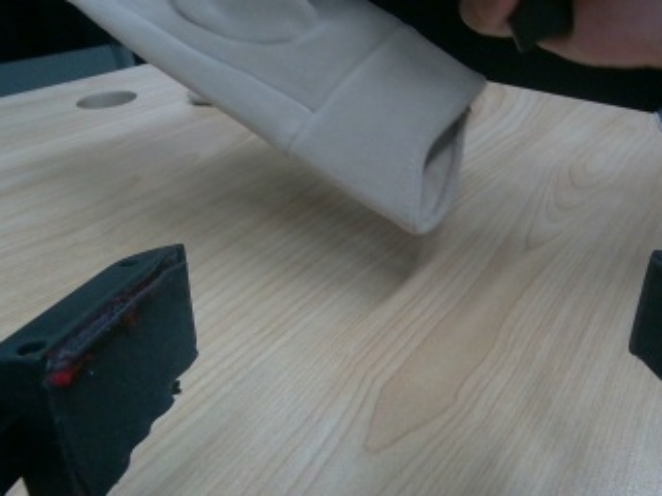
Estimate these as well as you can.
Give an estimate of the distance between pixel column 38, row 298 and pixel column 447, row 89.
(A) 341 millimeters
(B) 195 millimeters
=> (B)
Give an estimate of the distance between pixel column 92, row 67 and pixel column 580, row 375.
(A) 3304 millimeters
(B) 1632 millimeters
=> (B)
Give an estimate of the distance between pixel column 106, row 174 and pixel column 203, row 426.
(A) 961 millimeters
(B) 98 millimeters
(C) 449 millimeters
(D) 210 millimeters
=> (D)
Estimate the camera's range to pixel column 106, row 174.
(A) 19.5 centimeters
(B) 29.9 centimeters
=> (B)
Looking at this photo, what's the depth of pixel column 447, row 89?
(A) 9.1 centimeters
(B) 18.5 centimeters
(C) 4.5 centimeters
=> (B)
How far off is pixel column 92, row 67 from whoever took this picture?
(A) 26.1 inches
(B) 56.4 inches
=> (B)
